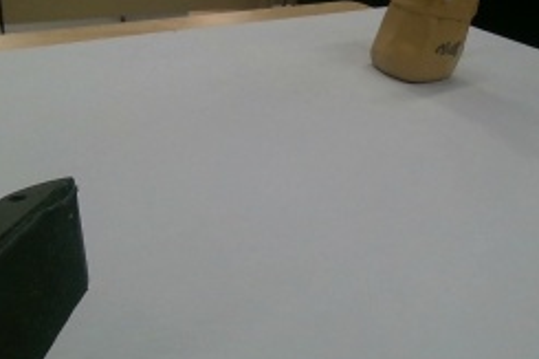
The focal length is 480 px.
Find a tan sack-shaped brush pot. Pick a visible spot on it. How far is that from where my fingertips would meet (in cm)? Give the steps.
Where the fingertips would meet: at (312, 198), depth ≈ 11.2 cm
Tan sack-shaped brush pot: at (416, 47), depth ≈ 41.2 cm
Ahead = object depth - fingertip depth = 41.2 - 11.2 = 30.0 cm
Right of the fingertips ≈ 11.7 cm
Down from the fingertips ≈ -12.5 cm
Straight-line distance = √(ahead² + right² + down²) = √(30.0² + 11.7² + (-12.5)²) = 34.5 cm
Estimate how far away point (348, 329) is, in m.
0.189
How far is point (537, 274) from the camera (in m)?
0.233
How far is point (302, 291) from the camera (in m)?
0.203
